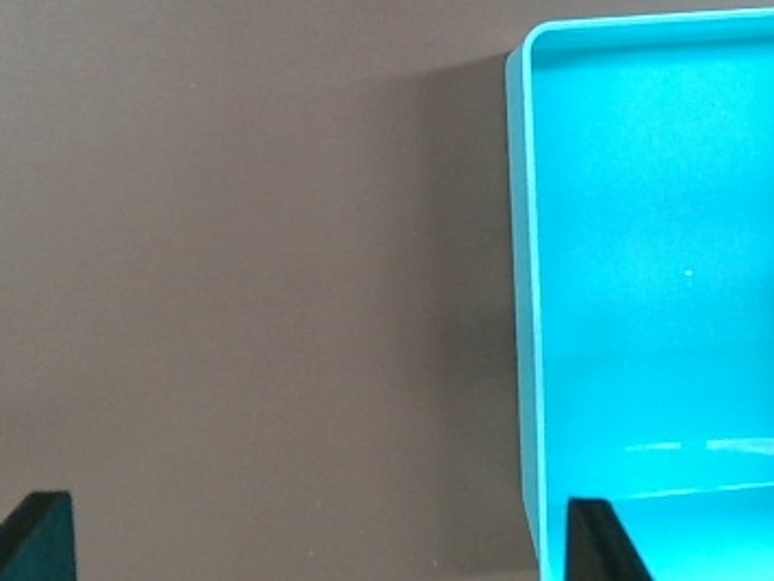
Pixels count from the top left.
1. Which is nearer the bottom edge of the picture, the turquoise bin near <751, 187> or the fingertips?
the fingertips
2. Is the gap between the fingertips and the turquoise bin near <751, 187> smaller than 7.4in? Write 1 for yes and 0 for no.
0
